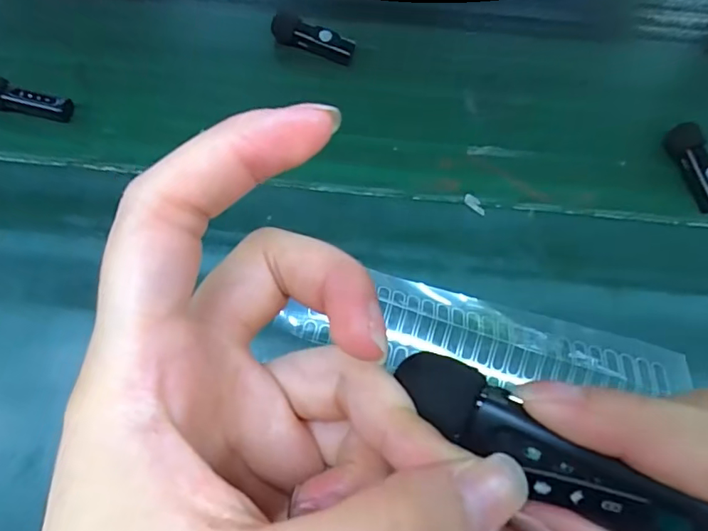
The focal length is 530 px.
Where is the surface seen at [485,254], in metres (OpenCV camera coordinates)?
(0.081, -0.007, 0.336)

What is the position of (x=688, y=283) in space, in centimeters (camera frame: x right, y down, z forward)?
(21.1, 1.2, 35.4)

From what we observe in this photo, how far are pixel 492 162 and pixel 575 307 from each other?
11.4 cm

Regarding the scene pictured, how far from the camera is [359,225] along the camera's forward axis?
0.34 metres

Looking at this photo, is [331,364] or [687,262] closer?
[331,364]

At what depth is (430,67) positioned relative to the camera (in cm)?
41.0

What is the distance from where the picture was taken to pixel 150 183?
0.09 metres

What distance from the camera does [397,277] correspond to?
324 millimetres

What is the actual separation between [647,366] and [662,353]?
17 millimetres

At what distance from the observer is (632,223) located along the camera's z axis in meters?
0.37

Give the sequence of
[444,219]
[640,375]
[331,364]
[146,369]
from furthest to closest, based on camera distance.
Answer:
[444,219] > [640,375] > [331,364] > [146,369]

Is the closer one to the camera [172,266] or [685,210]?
[172,266]

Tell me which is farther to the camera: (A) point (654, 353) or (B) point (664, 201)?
(B) point (664, 201)

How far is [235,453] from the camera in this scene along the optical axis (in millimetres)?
113

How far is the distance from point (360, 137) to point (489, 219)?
0.11 meters

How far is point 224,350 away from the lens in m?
0.10

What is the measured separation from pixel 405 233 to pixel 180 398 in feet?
0.87

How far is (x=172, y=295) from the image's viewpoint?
92mm

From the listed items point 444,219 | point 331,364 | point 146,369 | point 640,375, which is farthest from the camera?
point 444,219

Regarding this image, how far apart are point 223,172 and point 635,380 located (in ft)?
0.94

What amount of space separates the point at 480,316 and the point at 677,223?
163mm

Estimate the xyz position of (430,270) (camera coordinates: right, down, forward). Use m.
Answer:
(0.047, 0.003, 0.331)

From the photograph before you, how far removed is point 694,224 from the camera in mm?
372
